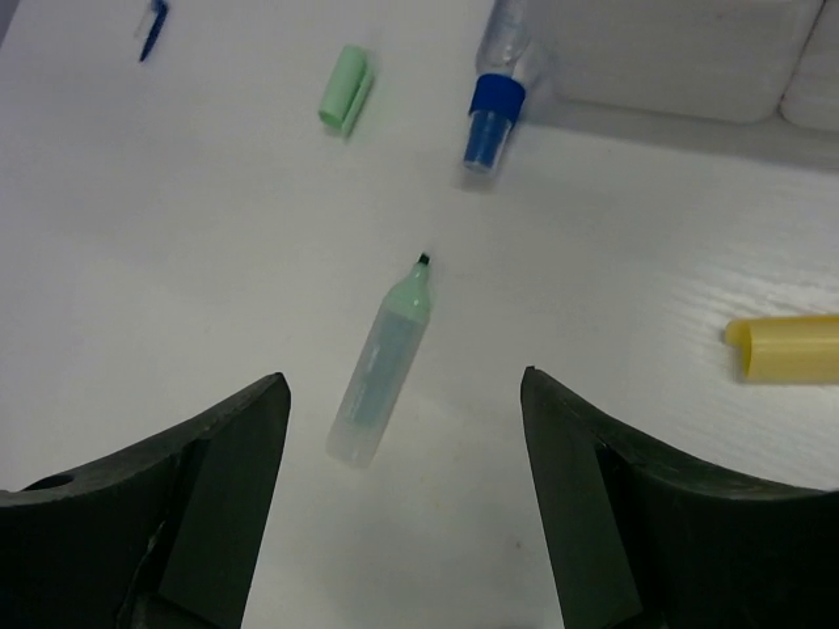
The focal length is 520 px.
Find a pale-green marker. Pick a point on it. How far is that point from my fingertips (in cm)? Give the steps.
Where the fingertips would meet: pixel (403, 385), depth ≈ 14.9 cm
Pale-green marker: pixel (395, 337), depth ≈ 23.7 cm
Forward = object depth − fingertip depth = 23.7 − 14.9 = 8.8 cm
Right of the fingertips ≈ -0.7 cm
Down from the fingertips ≈ -1.1 cm
Straight-line distance = √(forward² + right² + down²) = √(8.8² + (-0.7)² + (-1.1)²) = 8.9 cm
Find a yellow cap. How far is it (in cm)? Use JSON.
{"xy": [791, 347], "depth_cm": 16.9}
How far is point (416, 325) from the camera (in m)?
0.237
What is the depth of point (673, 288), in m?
0.203
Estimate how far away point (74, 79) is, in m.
0.405
